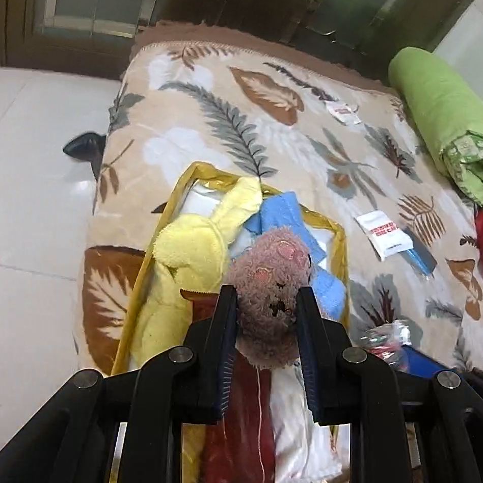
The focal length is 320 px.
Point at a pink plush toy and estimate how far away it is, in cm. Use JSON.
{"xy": [271, 291], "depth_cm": 12.4}
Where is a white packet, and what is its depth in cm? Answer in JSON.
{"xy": [304, 449], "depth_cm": 18.4}
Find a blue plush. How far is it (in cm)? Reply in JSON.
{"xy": [284, 215], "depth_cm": 29.8}
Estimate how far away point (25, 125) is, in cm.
72.6
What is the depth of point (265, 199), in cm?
30.9
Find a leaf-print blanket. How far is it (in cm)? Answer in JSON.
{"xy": [218, 118], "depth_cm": 41.7}
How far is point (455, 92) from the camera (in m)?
0.596
